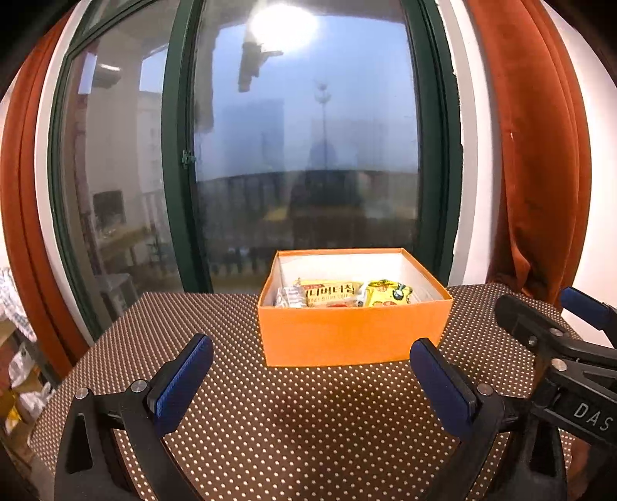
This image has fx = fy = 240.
Which of the two, the honey butter chip bag at pixel (331, 293) or the silvery wrapper at pixel (291, 298), is further from the camera?
I think the honey butter chip bag.
Which of the two, the dotted tablecloth at pixel (308, 424) or the orange box at pixel (353, 331), is further from the camera?
I think the orange box.
Which of the two, the spot at (268, 334) or the spot at (445, 98), is further from the camera?
I think the spot at (445, 98).
Which of the two, the yellow packet at pixel (387, 295) or the spot at (159, 318), is further from the camera?
I think the spot at (159, 318).
Which of the two, the spot at (464, 353) or the spot at (181, 127), is further from the camera?
I think the spot at (181, 127).
